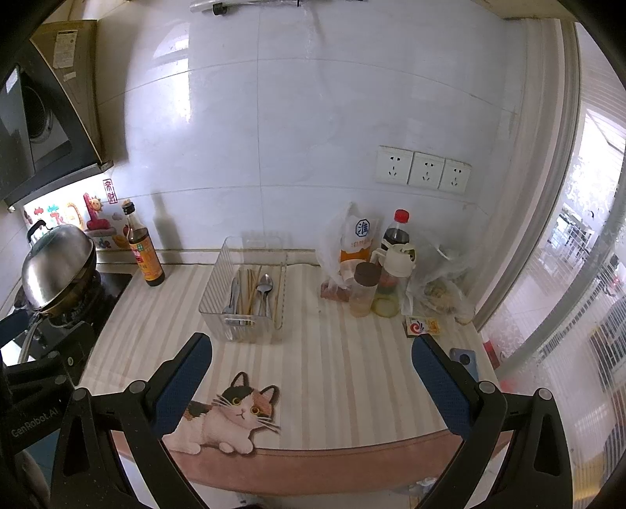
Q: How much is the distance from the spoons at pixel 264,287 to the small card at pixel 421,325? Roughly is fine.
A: roughly 0.39 m
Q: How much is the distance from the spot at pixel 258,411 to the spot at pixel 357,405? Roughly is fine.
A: roughly 0.17 m
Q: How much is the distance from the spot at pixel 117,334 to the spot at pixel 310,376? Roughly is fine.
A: roughly 0.47 m
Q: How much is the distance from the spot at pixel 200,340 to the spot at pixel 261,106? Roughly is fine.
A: roughly 0.47 m
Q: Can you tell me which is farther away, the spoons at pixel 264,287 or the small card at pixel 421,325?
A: The spoons, I'd say.
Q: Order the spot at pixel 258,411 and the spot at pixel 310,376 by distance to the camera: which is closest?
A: Should be the spot at pixel 258,411.
